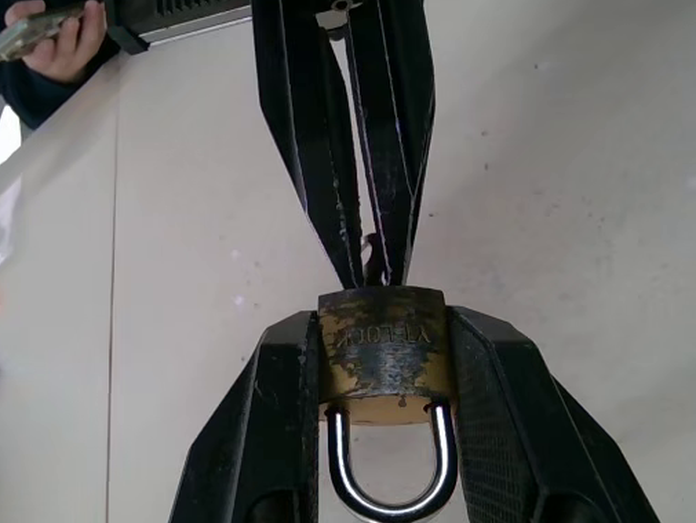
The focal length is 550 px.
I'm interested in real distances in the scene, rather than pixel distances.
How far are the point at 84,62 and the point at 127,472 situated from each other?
1.744ft

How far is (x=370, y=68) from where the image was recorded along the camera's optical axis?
0.105 meters

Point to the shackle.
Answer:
(390,483)

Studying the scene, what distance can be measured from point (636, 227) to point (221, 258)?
0.683ft

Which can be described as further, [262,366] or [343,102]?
[343,102]

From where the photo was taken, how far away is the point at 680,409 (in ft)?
0.499

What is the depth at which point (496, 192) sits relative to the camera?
22.6 centimetres

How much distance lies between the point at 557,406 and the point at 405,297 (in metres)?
0.033

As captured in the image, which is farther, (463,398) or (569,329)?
(569,329)

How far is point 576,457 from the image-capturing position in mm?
61

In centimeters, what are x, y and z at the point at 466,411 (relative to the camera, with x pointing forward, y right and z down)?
(8.4, 1.8, 2.3)

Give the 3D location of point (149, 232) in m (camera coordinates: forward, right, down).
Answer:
(0.371, -0.137, -0.020)

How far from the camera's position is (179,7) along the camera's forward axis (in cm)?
13.1

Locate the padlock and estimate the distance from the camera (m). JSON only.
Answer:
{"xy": [385, 355], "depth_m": 0.087}

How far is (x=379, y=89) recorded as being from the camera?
0.342ft

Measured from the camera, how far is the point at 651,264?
0.178 metres

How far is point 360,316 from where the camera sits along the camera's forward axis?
0.297 ft

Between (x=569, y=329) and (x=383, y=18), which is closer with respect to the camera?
(x=383, y=18)

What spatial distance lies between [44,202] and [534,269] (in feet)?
1.597
